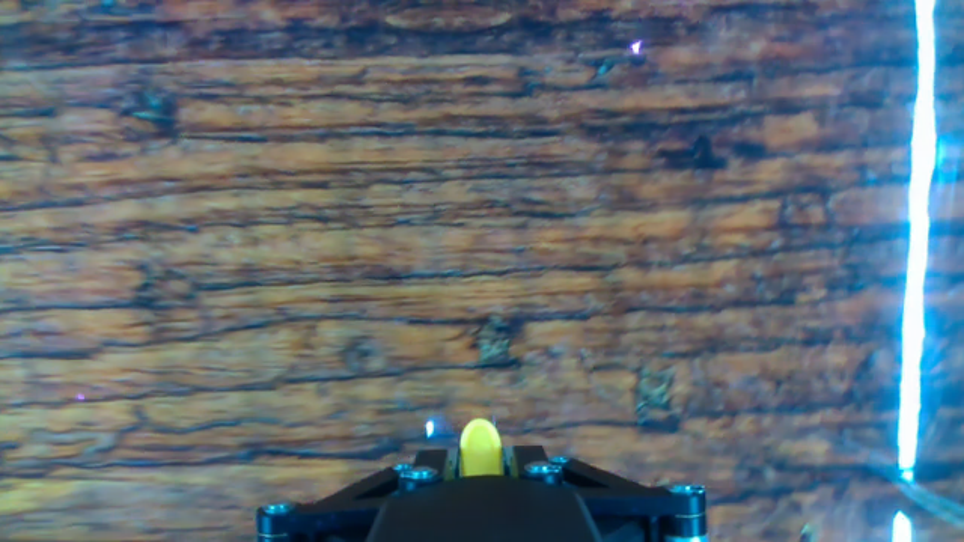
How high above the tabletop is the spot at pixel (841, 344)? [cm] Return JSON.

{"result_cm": 0.0}

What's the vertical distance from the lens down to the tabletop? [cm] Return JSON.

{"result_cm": 30.2}

